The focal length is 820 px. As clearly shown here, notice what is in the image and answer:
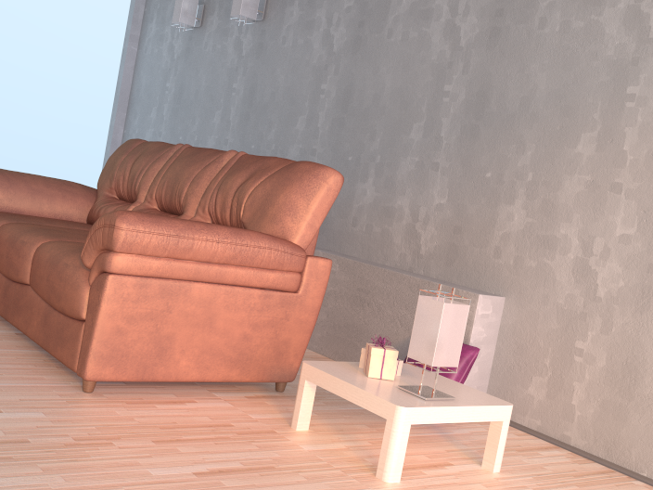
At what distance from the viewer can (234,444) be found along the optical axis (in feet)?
8.59

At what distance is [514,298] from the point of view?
362 centimetres

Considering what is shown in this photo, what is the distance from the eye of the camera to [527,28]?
3730mm

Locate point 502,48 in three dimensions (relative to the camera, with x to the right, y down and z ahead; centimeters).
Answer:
(83, -92, 384)

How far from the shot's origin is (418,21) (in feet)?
14.2

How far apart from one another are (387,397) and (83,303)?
3.69 ft

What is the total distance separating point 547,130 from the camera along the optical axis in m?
3.57

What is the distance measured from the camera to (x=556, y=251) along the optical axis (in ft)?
11.4

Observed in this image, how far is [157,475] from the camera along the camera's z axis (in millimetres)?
2245

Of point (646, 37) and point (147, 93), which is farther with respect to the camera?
point (147, 93)

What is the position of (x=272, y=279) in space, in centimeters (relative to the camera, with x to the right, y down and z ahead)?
(-21, 13, 318)

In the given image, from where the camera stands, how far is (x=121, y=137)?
23.5 feet

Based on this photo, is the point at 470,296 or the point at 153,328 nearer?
the point at 153,328

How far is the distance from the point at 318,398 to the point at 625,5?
80.8 inches

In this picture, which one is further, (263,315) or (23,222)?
(23,222)

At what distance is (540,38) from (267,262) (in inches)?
64.3

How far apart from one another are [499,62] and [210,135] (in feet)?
8.81

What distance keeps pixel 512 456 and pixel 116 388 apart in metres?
1.49

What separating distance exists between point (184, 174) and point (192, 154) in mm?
168

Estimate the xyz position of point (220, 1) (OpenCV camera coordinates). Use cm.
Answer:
(-78, -178, 606)

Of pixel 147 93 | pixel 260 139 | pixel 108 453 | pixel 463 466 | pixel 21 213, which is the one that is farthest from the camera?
pixel 147 93

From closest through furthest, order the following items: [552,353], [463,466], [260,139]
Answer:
[463,466] < [552,353] < [260,139]

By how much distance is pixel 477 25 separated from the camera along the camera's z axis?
157 inches
